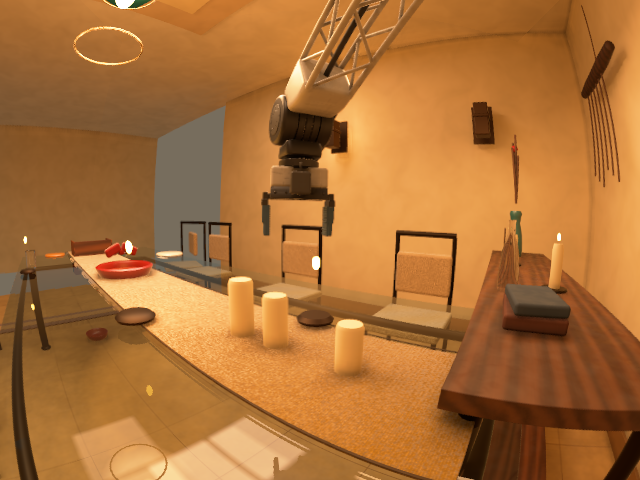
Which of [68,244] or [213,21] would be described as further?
[68,244]

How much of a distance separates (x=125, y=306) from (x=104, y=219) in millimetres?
6305

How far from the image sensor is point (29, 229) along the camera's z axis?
12.712 ft

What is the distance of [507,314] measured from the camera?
502 millimetres

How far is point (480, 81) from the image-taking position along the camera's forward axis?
2.256 metres

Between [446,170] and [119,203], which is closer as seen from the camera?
[446,170]

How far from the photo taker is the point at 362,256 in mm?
3151

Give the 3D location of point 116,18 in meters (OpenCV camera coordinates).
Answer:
(-1.949, -2.122, 1.740)

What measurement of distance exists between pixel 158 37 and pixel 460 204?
355.6 centimetres

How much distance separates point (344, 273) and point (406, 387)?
2.858 metres

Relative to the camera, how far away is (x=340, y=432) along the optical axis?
13.20 inches

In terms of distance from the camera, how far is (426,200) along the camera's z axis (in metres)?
2.706

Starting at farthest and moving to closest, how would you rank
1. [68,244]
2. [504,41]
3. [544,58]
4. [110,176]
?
1. [110,176]
2. [68,244]
3. [504,41]
4. [544,58]

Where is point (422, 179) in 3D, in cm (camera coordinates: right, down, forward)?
(100.6, -59.4, 271.3)

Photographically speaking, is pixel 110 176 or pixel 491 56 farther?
pixel 110 176

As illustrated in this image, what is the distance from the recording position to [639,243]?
2.994 ft

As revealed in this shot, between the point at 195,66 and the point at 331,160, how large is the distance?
7.159 ft

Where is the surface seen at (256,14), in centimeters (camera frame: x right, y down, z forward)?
(-60.0, -213.0, 214.8)

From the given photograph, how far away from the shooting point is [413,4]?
10.08 inches

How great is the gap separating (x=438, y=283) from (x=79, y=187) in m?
6.859

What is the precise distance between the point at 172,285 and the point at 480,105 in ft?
8.400

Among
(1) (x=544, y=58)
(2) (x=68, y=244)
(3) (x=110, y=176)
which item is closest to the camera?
(1) (x=544, y=58)

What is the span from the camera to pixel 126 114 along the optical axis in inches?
171.07
